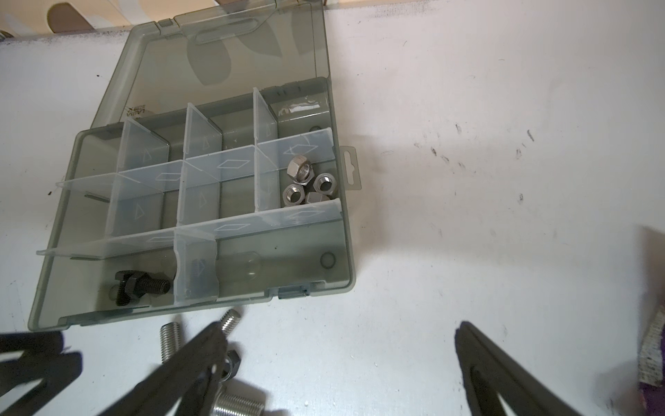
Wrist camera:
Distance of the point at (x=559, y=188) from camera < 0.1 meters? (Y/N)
N
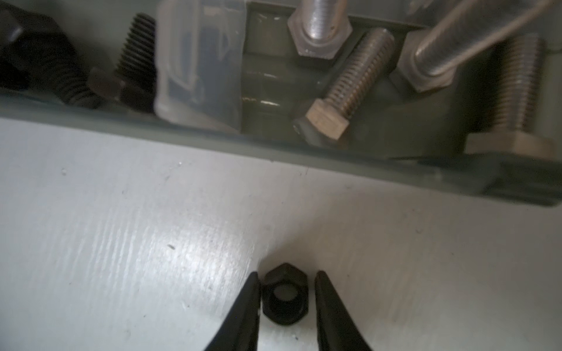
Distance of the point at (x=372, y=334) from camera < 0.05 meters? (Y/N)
N
